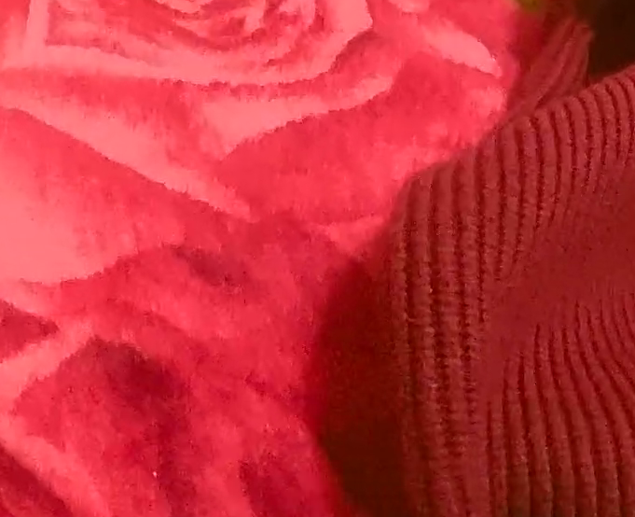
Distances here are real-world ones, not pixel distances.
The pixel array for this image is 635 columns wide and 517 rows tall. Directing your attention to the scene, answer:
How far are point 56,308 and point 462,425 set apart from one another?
0.385 ft

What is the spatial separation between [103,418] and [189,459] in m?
0.03

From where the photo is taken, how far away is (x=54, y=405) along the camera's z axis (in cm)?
17.3

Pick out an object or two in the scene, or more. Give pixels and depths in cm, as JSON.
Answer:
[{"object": "rose blanket", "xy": [105, 118], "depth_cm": 23.6}]

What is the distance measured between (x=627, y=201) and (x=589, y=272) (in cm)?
2.6

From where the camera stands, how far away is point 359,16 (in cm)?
29.6

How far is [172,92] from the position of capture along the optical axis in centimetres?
24.7

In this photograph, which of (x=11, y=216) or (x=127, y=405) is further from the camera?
(x=11, y=216)

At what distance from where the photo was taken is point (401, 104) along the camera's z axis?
0.874ft

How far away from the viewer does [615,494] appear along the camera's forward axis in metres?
0.14

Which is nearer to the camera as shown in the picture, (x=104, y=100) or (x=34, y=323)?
(x=34, y=323)

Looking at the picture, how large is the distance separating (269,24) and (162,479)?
0.19 meters

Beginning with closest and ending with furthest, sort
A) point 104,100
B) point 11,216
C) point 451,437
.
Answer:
point 451,437
point 11,216
point 104,100

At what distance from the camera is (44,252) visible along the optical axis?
0.20m

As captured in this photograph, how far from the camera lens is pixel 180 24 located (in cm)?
27.3

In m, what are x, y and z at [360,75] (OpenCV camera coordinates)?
(0.015, -0.073, 0.272)

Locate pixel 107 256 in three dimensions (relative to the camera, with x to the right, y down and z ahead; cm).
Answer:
(-6.3, -0.2, 20.2)

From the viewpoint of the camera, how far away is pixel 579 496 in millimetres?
141
